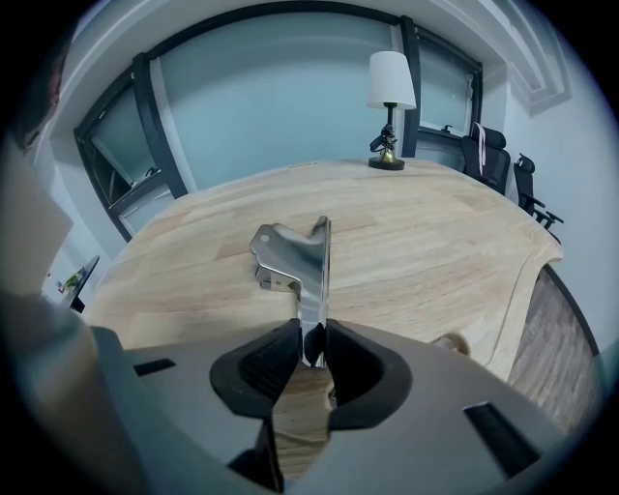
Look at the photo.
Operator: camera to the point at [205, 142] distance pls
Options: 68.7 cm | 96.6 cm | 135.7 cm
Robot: 68.7 cm
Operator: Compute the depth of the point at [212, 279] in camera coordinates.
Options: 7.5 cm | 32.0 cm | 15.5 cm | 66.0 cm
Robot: 15.5 cm
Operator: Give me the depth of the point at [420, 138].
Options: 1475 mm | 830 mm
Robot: 830 mm
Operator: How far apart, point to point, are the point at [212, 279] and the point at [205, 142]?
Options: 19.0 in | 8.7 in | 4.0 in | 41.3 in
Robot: 41.3 in
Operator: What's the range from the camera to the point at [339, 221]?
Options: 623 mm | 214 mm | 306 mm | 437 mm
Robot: 214 mm
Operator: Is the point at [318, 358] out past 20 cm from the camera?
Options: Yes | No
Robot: No
